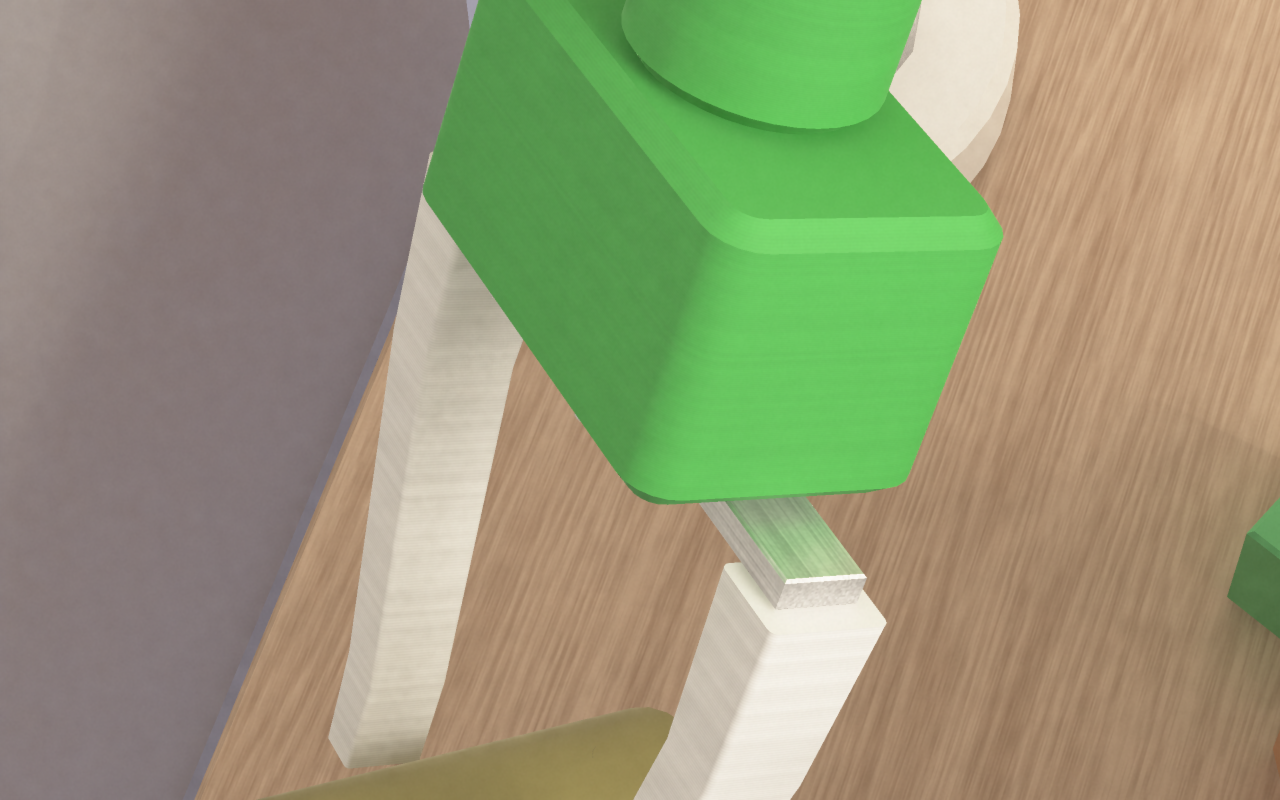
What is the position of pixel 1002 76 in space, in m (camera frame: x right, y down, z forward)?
(0.099, -0.088, 1.042)

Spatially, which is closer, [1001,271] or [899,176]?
[899,176]

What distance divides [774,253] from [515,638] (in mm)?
458

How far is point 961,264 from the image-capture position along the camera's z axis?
582 mm

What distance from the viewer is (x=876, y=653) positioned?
1.006 metres

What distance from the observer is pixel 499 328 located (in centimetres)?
68.2

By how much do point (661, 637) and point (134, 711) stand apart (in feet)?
1.797

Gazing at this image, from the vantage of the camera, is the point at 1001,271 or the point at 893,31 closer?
the point at 893,31

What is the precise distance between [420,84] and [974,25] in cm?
64.5

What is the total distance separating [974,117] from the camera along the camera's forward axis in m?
1.035

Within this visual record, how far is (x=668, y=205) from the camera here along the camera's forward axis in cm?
57.2

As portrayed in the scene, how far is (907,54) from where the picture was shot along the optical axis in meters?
1.040

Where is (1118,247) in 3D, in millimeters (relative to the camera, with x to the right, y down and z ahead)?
(132, -42, 1055)

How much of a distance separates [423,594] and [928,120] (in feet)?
1.212

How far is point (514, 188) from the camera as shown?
612 mm

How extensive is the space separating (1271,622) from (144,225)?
49.3cm

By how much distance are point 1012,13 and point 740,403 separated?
49.0cm

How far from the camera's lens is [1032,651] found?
3.297 ft

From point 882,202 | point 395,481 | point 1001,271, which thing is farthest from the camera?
point 1001,271

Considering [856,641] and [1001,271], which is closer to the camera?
[856,641]

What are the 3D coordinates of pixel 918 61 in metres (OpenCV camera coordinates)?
(0.076, -0.093, 1.042)

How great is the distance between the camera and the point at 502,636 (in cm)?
101.0

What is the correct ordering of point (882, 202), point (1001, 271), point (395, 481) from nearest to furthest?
point (882, 202) < point (395, 481) < point (1001, 271)
